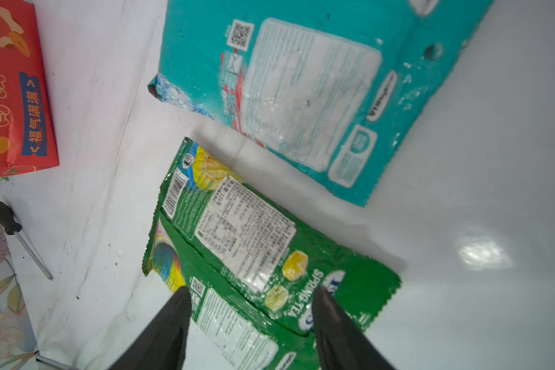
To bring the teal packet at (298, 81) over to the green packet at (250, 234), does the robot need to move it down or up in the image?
down
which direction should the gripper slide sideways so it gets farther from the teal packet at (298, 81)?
left
